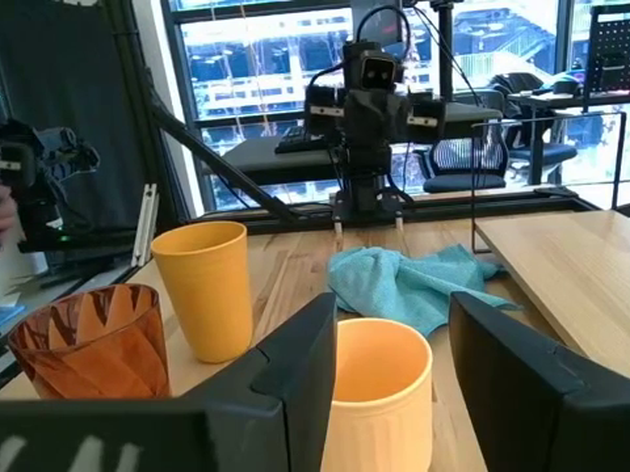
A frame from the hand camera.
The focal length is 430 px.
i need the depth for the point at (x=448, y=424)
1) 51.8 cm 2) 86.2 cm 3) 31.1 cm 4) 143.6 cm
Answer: 3
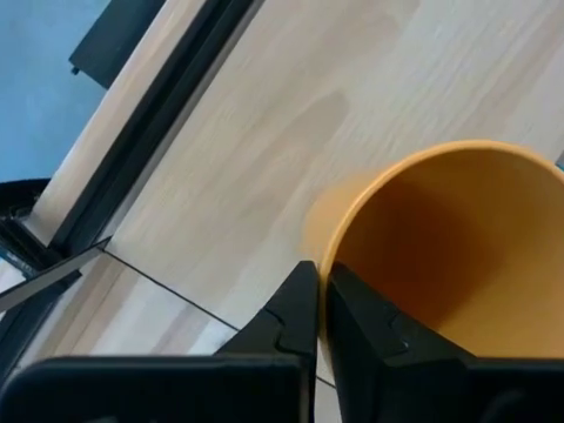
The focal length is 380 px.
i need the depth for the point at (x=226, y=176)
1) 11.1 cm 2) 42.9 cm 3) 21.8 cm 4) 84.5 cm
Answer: 3
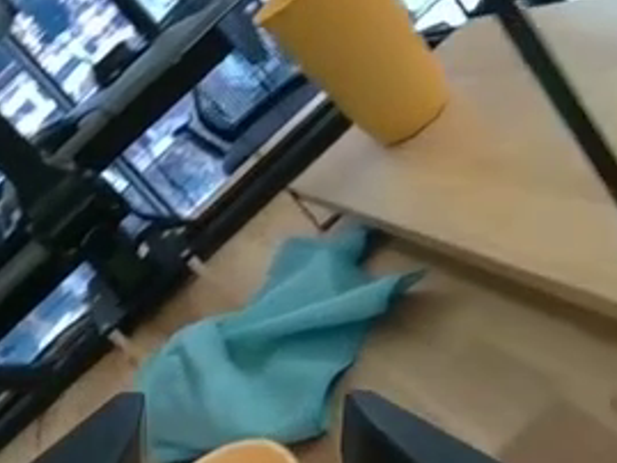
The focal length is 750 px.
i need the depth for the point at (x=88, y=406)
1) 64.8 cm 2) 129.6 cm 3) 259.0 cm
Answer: 1
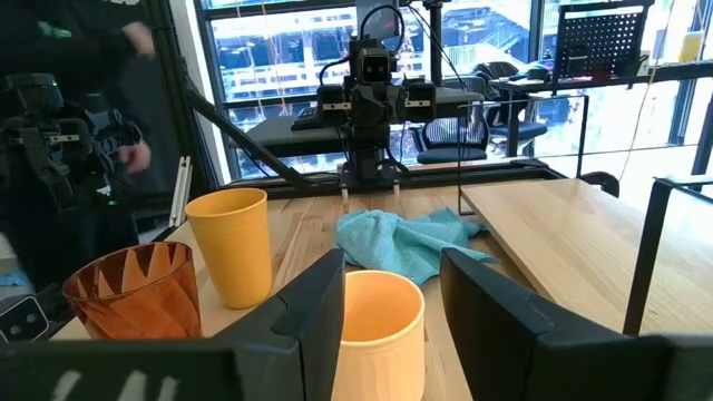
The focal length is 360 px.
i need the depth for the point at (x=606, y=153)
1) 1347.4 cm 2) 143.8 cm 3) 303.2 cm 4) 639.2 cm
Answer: 3
